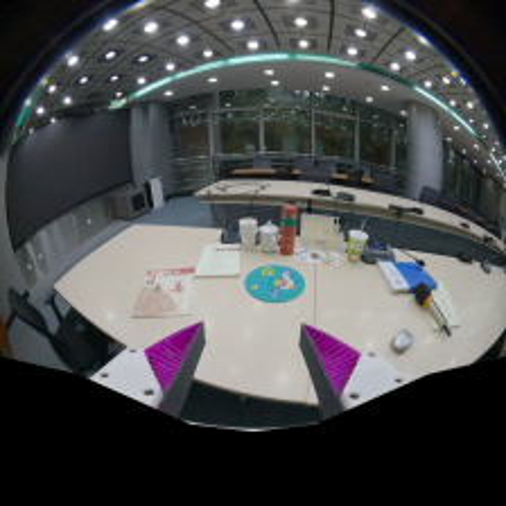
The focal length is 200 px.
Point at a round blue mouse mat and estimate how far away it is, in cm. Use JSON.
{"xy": [274, 283], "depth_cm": 71.6}
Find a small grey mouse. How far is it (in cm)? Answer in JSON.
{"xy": [403, 342], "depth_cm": 39.3}
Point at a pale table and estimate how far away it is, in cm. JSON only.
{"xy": [249, 328], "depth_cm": 54.0}
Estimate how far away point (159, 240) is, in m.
1.070
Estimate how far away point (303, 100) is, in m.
4.007
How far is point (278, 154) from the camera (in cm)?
489.9
